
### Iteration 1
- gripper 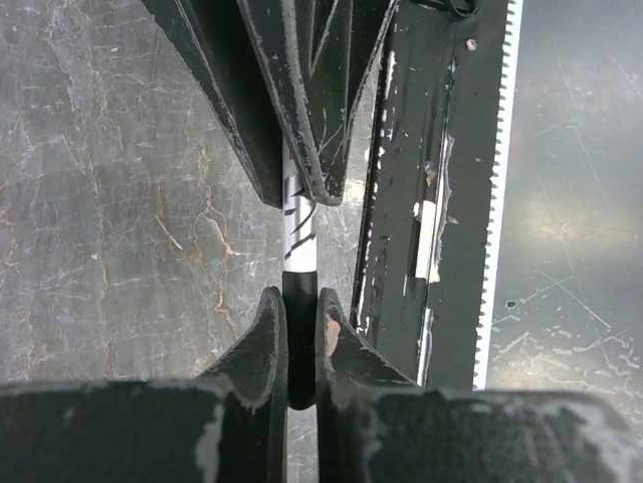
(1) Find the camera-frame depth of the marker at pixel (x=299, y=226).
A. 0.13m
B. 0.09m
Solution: A. 0.13m
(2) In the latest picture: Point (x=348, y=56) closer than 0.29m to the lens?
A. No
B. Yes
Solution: B. Yes
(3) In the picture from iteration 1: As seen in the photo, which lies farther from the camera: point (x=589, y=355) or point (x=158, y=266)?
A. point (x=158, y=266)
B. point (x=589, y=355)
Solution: B. point (x=589, y=355)

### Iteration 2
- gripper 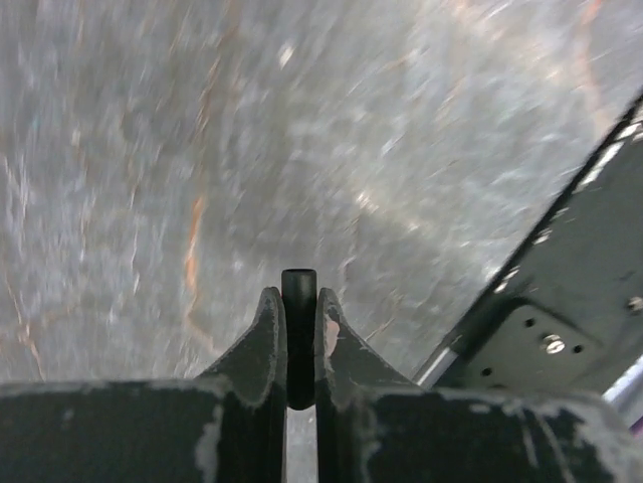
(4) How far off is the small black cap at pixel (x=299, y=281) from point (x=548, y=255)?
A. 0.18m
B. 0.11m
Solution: A. 0.18m
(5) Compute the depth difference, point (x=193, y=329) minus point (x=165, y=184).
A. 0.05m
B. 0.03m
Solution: B. 0.03m

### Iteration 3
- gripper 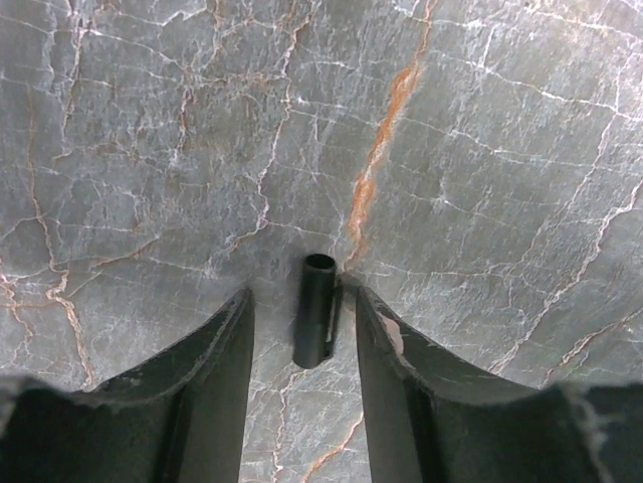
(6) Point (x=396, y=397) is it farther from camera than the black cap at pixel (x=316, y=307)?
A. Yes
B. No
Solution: B. No

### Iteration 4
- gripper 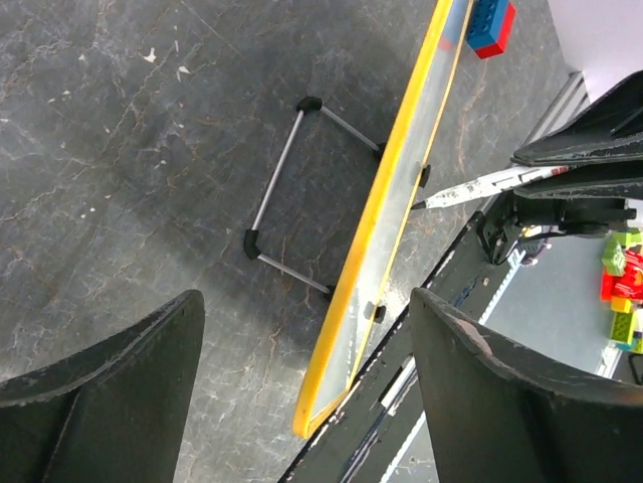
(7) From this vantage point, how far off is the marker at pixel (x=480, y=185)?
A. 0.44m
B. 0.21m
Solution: B. 0.21m
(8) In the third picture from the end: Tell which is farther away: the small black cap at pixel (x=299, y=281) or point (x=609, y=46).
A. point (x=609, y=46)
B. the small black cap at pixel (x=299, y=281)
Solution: A. point (x=609, y=46)
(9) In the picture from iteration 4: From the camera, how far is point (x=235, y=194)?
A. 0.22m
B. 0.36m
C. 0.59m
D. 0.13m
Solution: B. 0.36m

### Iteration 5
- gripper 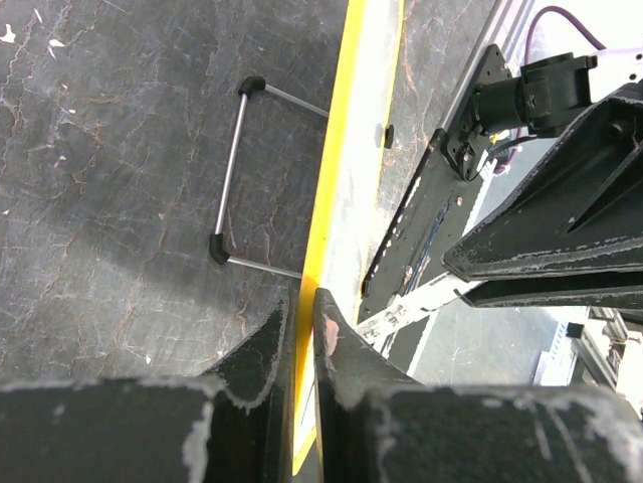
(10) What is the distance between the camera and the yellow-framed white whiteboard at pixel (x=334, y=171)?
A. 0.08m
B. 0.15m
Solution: B. 0.15m
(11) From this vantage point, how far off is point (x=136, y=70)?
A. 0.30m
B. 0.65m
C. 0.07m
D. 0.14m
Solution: A. 0.30m
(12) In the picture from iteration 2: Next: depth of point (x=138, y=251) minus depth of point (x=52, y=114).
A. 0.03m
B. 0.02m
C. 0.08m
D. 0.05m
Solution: A. 0.03m
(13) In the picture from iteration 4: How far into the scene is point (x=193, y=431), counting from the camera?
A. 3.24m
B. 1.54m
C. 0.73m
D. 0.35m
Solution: D. 0.35m

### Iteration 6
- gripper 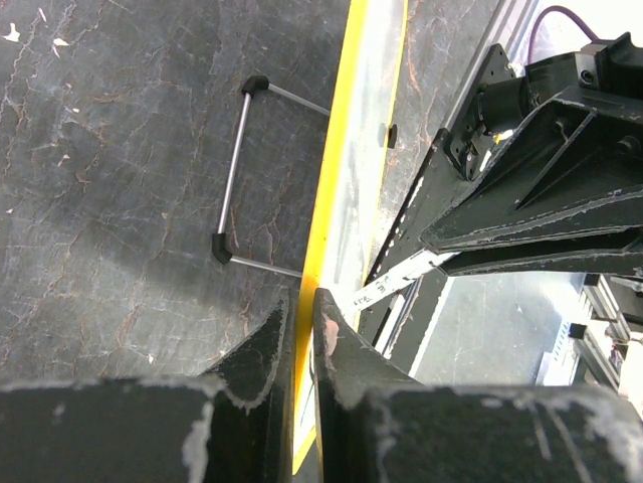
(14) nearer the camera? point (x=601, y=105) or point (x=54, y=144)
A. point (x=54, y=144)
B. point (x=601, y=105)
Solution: B. point (x=601, y=105)
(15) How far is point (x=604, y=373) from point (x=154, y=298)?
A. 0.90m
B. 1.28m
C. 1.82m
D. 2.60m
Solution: A. 0.90m
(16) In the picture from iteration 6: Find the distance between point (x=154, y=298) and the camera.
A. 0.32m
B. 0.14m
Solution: A. 0.32m
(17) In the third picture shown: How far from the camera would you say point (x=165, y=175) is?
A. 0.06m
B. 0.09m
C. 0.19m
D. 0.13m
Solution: D. 0.13m
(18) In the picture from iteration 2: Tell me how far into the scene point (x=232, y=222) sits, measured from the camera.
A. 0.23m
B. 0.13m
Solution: A. 0.23m
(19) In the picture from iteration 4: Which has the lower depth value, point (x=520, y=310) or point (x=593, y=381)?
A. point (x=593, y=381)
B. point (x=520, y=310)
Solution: A. point (x=593, y=381)
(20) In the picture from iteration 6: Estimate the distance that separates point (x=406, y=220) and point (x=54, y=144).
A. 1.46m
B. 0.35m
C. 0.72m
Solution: B. 0.35m
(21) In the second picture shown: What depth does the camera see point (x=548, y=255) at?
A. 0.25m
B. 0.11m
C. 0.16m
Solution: A. 0.25m
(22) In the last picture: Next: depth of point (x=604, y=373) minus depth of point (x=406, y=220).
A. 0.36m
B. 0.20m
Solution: A. 0.36m
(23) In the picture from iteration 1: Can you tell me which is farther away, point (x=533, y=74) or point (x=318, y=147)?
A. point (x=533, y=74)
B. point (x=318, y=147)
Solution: A. point (x=533, y=74)
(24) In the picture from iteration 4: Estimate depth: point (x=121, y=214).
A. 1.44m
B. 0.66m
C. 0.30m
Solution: C. 0.30m
